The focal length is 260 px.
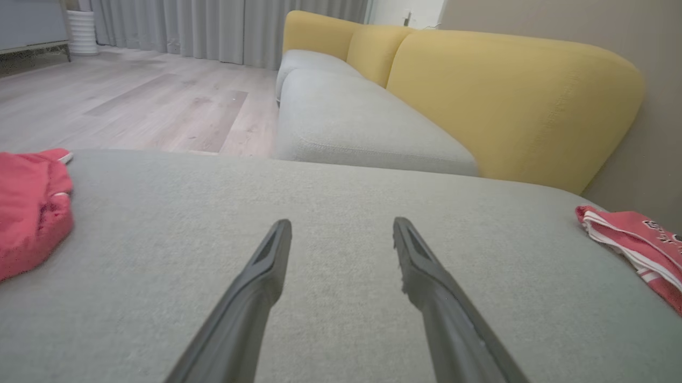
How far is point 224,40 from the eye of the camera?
3241 mm

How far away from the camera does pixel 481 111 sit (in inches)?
33.16

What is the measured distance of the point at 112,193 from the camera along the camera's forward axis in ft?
0.927

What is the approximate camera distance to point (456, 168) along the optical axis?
28.97 inches

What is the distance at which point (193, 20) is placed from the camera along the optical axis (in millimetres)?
3075

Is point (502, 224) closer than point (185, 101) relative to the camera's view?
Yes

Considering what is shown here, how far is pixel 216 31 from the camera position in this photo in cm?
318.7

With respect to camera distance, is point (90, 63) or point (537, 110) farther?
point (90, 63)

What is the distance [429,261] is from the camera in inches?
3.19

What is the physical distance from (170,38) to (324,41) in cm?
197.6

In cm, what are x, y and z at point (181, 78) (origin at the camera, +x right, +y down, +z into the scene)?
(-136.2, -96.7, 224.8)

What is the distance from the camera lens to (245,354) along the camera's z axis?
61 mm

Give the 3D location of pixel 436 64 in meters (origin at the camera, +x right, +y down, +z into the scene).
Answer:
(0.408, -0.543, 1.139)

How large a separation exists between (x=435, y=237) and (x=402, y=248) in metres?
0.234

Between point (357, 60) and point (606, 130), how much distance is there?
1.924 meters

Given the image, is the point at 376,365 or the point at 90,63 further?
the point at 90,63

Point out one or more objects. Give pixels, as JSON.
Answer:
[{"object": "crumpled red garment", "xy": [26, 208]}]

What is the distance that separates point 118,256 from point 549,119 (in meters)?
0.864
